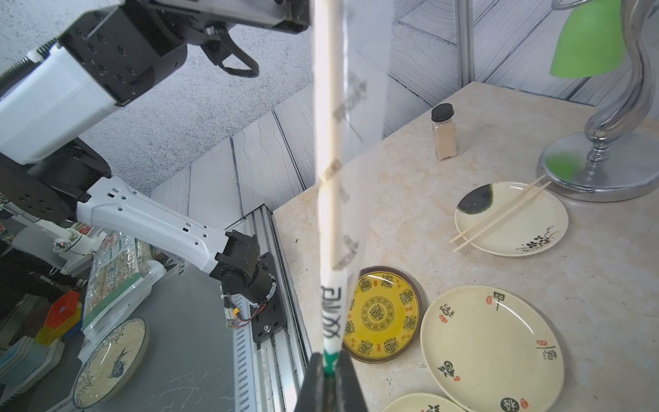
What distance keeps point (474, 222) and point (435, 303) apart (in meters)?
0.160

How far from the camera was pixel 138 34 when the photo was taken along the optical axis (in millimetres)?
203

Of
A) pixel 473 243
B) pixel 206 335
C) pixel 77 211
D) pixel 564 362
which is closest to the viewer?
pixel 564 362

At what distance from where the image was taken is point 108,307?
599 mm

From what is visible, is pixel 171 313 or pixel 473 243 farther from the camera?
pixel 171 313

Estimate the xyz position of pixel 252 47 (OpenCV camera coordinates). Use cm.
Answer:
(-16.9, -32.2, 55.4)

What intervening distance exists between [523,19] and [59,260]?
171.7cm

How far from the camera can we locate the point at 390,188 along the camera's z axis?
0.575 metres

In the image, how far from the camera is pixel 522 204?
40.9cm

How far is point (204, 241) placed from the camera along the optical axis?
0.401 meters

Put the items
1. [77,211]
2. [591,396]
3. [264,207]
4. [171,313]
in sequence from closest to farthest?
[591,396] → [77,211] → [171,313] → [264,207]

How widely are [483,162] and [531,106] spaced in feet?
0.630

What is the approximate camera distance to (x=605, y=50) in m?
0.343

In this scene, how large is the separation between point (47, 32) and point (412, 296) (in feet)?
2.452

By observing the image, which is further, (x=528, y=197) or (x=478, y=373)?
(x=528, y=197)

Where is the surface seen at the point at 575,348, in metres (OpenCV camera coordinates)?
(0.286, 0.154, 0.274)

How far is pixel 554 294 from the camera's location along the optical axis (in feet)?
1.039

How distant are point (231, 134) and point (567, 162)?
0.693 metres

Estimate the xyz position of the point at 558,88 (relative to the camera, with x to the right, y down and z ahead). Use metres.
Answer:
(0.511, -0.244, 0.553)

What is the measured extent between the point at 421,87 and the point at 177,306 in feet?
2.842

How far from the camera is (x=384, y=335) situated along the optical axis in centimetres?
36.5

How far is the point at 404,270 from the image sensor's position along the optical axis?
427 mm

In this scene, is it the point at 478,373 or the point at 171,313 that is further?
the point at 171,313
